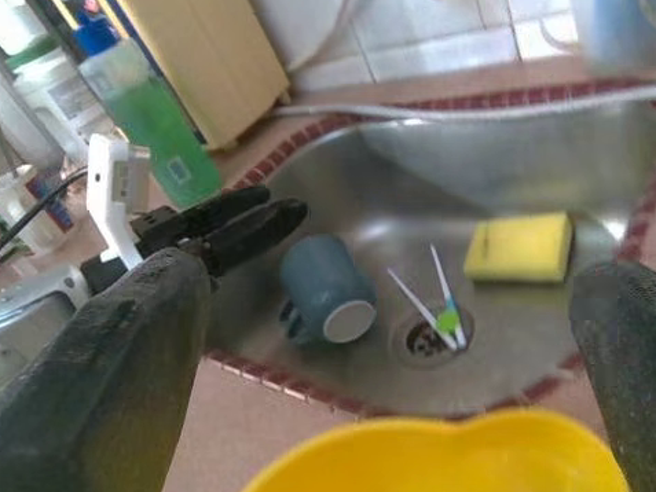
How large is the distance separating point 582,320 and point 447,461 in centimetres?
9.1

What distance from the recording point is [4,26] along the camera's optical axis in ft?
2.574

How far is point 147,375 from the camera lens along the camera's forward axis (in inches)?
2.89

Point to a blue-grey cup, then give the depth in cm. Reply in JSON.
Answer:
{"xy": [325, 289], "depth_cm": 55.4}

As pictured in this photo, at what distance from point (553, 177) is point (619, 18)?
0.144 meters

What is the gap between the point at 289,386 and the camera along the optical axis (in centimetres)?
31.8

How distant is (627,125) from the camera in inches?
16.12

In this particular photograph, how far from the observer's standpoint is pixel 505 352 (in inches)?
18.56

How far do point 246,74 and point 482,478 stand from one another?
1.960ft

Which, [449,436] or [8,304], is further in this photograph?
[8,304]

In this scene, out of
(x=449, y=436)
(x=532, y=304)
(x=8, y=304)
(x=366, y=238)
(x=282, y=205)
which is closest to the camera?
(x=449, y=436)

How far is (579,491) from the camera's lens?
0.502ft

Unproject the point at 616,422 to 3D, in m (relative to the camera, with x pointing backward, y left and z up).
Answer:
(-0.083, -0.045, -0.027)

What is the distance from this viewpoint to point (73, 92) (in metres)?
0.816

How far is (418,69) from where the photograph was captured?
0.621m

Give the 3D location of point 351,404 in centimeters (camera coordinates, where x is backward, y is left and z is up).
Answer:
(-29.0, -1.2, -8.3)

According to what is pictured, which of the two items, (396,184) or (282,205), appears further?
(396,184)

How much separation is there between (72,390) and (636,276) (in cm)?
8.1
